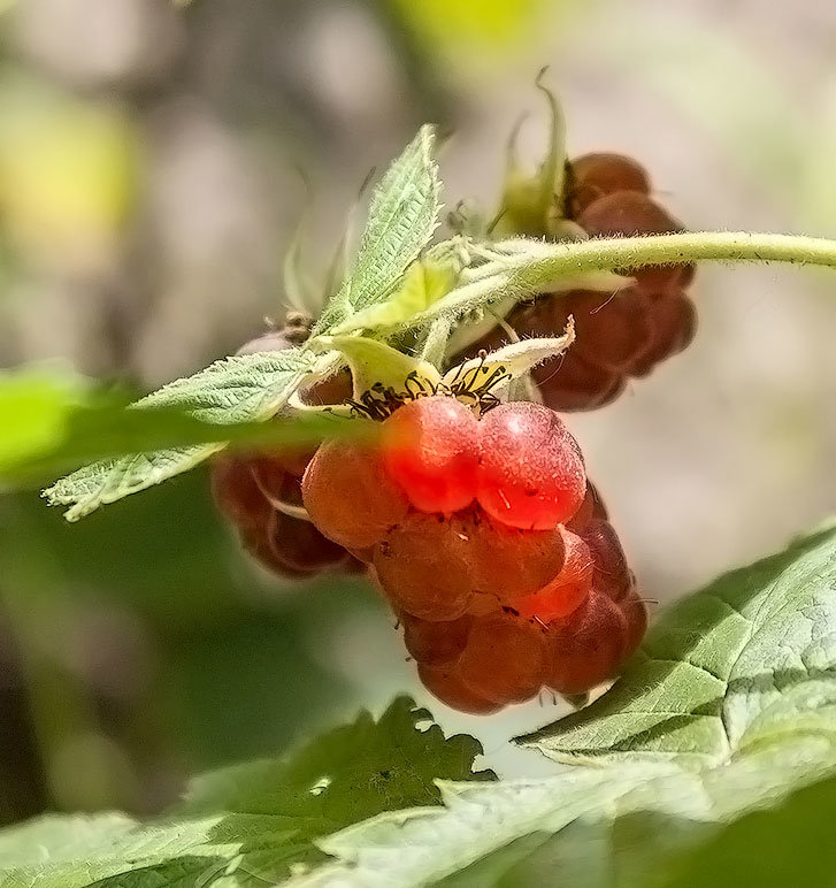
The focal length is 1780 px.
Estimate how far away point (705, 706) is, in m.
0.079
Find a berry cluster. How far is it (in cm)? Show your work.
Position in the image: (484, 550)
Opposite edges: (339, 439), (608, 674)
Size in the image = sqrt((608 - 339)**2 + (674 - 439)**2) = 357 px
Actual size ~ 1.6 cm
Distance = focal length * actual size / size in the image = 1780 * 1.6 / 357 = 8.0 cm
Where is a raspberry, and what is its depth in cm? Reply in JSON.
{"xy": [269, 522], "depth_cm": 9.1}
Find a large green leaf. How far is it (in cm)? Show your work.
Position in the image: (200, 402)
Opposite edges: (51, 503), (301, 351)
Size in the image = sqrt((301 - 51)**2 + (503 - 351)**2) = 293 px
Actual size ~ 1.3 cm
Distance = focal length * actual size / size in the image = 1780 * 1.3 / 293 = 7.9 cm
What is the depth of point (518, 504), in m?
0.076
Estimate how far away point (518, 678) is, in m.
0.082
